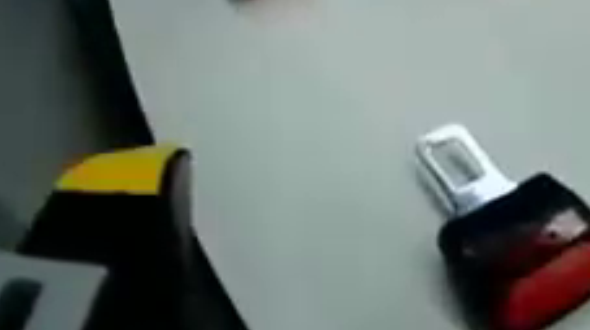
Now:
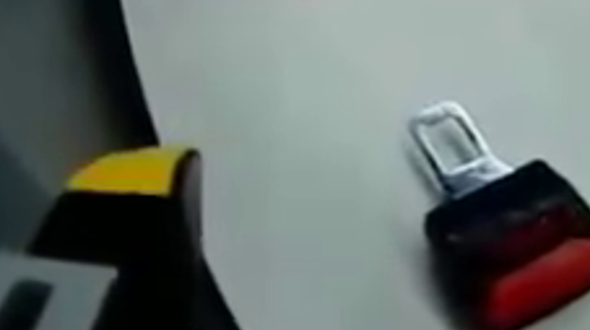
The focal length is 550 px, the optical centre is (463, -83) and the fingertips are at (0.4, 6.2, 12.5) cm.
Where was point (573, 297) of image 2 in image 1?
[583, 300]
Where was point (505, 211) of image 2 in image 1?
[513, 224]
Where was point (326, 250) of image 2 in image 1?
[341, 270]
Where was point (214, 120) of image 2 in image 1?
[219, 150]
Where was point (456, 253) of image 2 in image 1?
[470, 265]
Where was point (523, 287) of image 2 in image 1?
[537, 291]
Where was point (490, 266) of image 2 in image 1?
[503, 274]
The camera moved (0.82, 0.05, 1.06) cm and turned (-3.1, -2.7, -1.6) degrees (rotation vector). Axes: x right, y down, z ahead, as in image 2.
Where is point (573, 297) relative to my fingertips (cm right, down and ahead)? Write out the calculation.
Same point in image 1: (583, 300)
Lens distortion: too large to triangulate
Depth ≈ 13.7 cm
Right of the camera ≈ 3.4 cm
Down from the camera ≈ 11.6 cm
Offset = (right, down, depth) - fingertips = (3.4, 11.6, 13.7) - (0.4, 6.2, 12.5) = (3.0, 5.4, 1.2) cm
Between the fingers? no
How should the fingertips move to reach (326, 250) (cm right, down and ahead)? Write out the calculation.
Same point in image 1: (341, 270)
Lens distortion: large, but it mostly cancels out here
With the camera's turn undone = (341, 270) rotated by (3.1, 2.7, 1.6) degrees = (362, 223)
Parallax in x = 362 - 326 = 36 px
Pixels from centre = 362 - 463 = -101 px
Depth = (focal length × move right - pixels from centre × move ahead) / parallax = (550 × 0.82 - (-101) × 1.06) / 36 = (451 - (-107.06)) / 36 = 558.06 / 36 = 15.5 cm
Right of the camera ≈ -4.6 cm
Down from the camera ≈ 11.1 cm
Offset = (right, down, depth) - fingertips = (-4.6, 11.1, 15.5) - (0.4, 6.2, 12.5) = (-5.0, 4.9, 3.0) cm
Between the fingers? no
